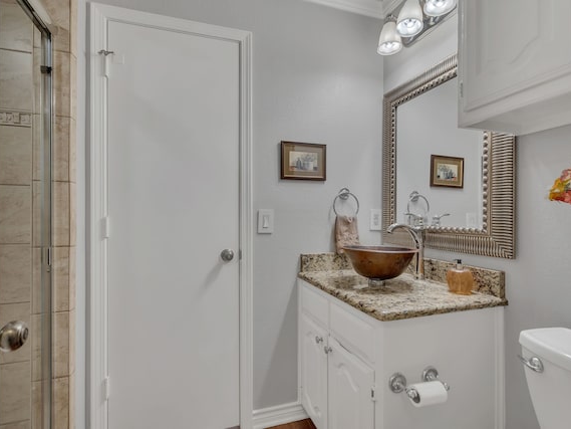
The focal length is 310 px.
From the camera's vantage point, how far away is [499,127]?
116 cm

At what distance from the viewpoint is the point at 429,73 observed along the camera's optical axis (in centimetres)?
163

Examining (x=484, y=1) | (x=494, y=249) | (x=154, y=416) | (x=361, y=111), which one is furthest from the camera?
(x=361, y=111)

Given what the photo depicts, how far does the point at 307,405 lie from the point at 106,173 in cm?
159

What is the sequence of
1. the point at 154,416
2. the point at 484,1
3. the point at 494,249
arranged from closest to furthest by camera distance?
the point at 484,1 → the point at 494,249 → the point at 154,416

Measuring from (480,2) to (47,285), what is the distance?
187 centimetres

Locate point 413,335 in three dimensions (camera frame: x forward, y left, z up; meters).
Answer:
(1.14, -0.46, -0.43)

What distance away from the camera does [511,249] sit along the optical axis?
125cm

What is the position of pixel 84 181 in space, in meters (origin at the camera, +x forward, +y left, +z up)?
(1.45, 0.94, 0.15)

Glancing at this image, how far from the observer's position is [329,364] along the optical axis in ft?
4.81

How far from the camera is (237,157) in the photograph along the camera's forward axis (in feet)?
5.61

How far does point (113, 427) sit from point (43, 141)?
4.46ft

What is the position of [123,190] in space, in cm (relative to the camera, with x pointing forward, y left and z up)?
(152, 79, 12)

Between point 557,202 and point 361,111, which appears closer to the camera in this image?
point 557,202

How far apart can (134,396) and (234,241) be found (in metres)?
0.90

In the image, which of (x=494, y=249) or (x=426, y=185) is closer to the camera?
(x=494, y=249)

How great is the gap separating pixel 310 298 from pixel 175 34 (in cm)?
154

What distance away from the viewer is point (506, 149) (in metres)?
1.27

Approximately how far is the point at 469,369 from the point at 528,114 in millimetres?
944

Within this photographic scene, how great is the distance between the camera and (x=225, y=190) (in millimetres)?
1687

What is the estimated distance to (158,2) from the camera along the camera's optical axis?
1.57m

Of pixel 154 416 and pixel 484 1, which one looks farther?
pixel 154 416

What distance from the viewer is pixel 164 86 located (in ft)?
5.18
